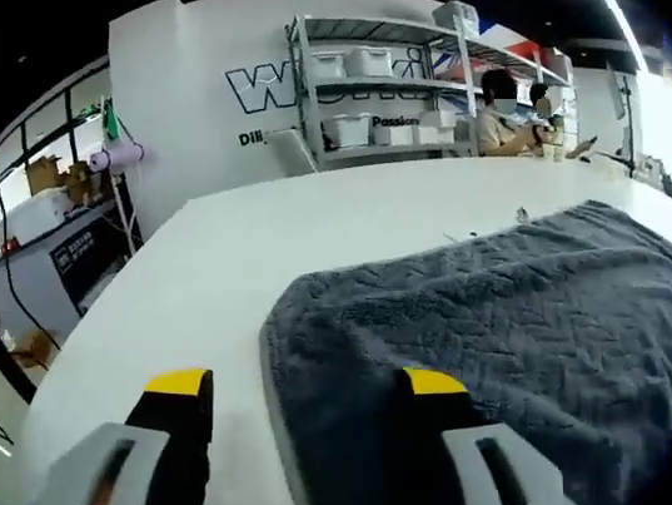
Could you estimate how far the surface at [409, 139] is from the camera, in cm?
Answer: 228.8 centimetres
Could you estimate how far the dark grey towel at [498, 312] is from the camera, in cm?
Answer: 16.1 centimetres
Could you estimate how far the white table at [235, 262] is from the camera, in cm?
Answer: 29.9 centimetres
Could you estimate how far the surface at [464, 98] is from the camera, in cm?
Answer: 259.9 centimetres
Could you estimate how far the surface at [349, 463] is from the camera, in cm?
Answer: 8.7 centimetres
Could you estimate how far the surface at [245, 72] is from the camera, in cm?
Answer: 206.5 centimetres
